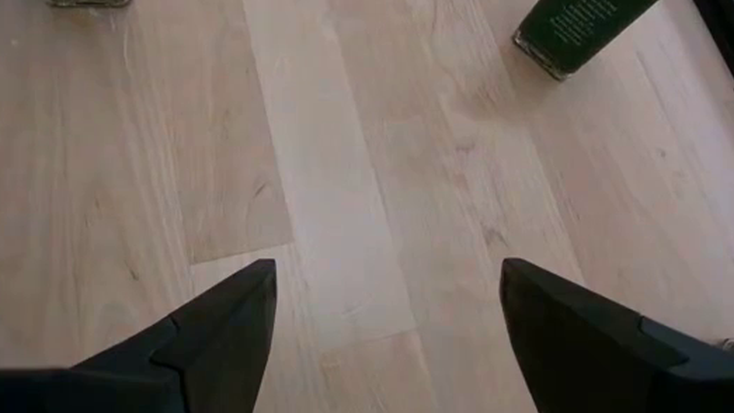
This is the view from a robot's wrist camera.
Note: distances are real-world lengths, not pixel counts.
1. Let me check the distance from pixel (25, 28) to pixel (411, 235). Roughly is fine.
Around 21 centimetres.
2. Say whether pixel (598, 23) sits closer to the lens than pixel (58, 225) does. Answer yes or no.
No.
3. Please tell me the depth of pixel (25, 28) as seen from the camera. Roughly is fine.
Around 21 centimetres.
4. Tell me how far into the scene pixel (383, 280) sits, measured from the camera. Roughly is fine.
Around 21 centimetres.
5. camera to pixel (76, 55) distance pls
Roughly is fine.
Around 21 centimetres.
